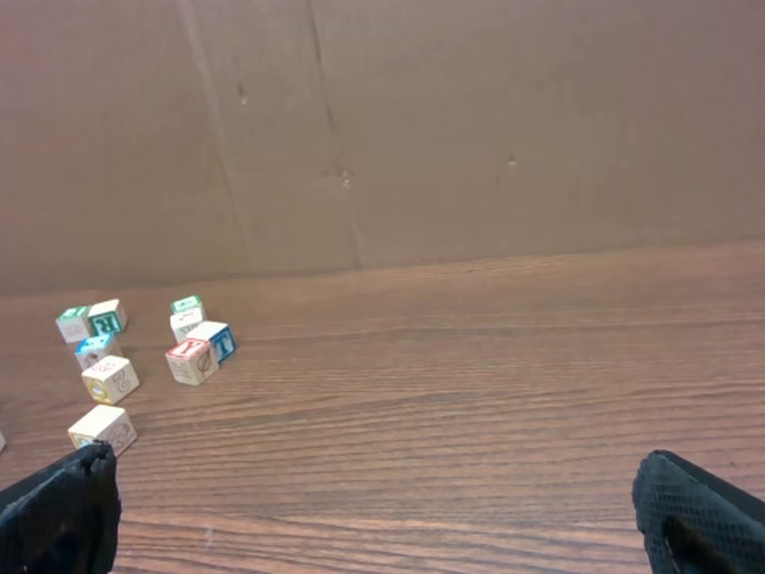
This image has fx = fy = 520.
the owl cube at (109, 377) horizontal side vs hand: left
the white-faced cube at (190, 357) offset from gripper (L/R): 18.0 cm to the left
